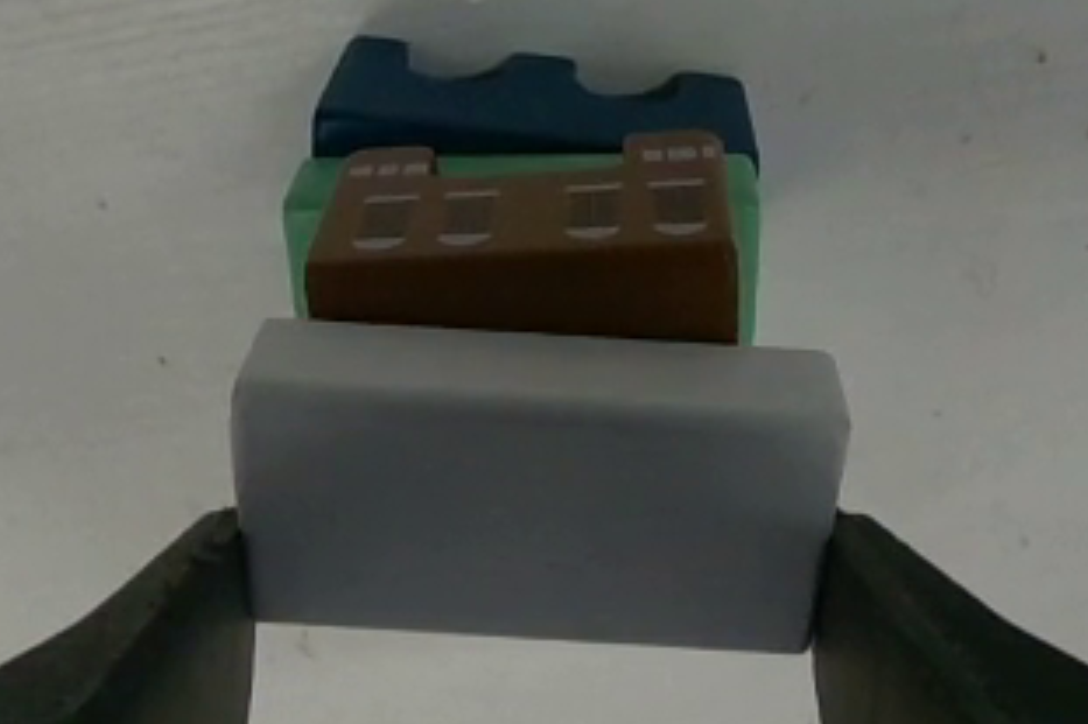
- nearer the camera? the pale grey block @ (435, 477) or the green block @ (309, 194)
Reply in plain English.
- It's the pale grey block.
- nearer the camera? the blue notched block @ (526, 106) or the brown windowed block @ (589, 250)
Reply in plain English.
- It's the brown windowed block.
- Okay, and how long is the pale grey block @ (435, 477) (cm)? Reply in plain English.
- I'd guess 5.9 cm.
